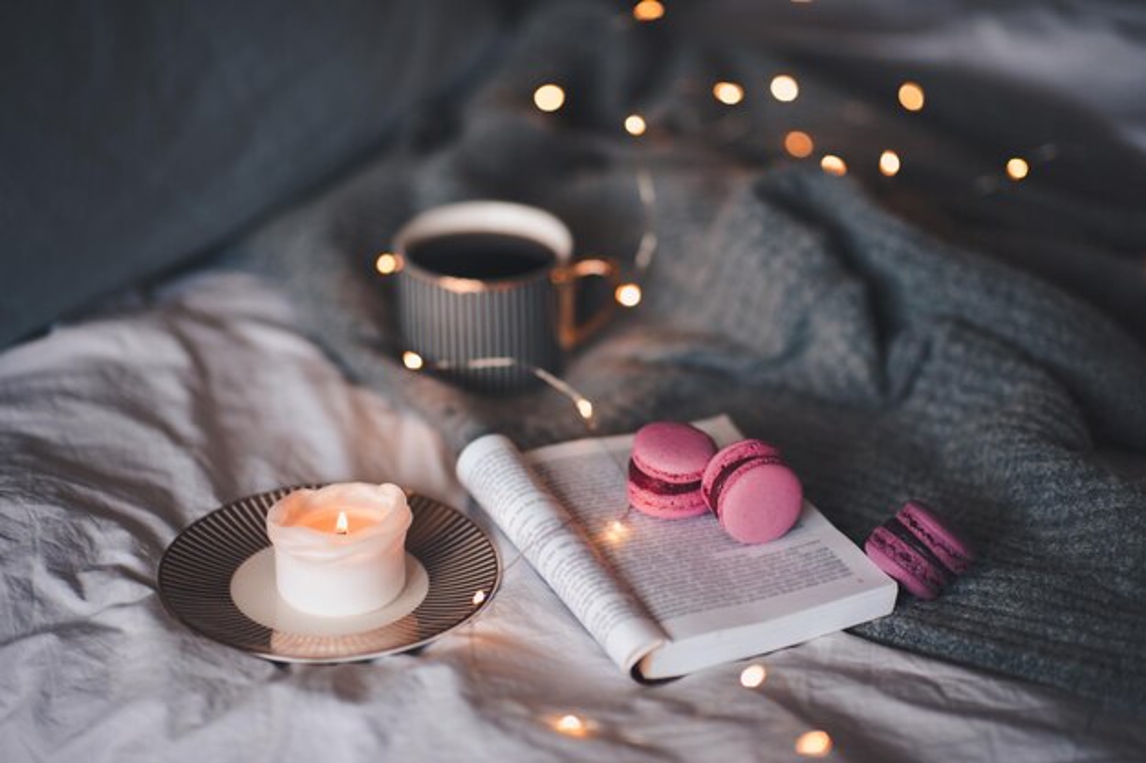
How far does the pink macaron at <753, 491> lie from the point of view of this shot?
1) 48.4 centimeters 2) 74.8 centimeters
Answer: 2
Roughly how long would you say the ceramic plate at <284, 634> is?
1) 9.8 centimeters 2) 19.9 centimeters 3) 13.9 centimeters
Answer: 3
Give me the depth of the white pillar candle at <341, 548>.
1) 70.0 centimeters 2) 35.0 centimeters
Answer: 1
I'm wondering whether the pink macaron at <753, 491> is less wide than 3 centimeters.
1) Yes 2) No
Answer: 2
